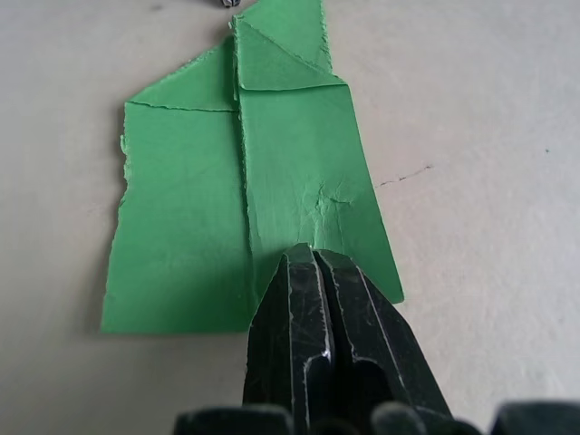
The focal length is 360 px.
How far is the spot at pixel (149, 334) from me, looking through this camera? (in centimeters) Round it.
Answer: ~9 cm
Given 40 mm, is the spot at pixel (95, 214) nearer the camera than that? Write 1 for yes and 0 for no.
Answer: 0
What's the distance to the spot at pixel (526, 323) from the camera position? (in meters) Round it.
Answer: ~0.11 m
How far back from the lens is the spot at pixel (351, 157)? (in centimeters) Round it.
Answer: ~12 cm
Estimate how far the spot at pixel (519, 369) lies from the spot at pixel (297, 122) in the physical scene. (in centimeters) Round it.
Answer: ~10 cm
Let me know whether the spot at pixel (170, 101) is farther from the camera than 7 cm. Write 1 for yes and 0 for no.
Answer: 1
